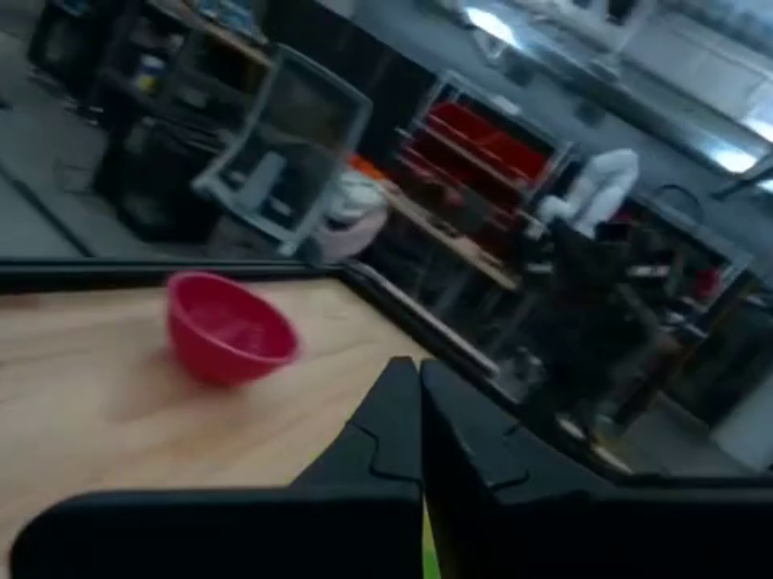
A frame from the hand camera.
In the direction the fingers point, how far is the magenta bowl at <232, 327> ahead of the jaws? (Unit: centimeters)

32.2 centimeters.

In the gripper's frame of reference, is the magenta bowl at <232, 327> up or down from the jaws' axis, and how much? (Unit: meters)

0.127 meters down.

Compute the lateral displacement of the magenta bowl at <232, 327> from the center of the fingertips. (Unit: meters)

0.138 meters to the left.

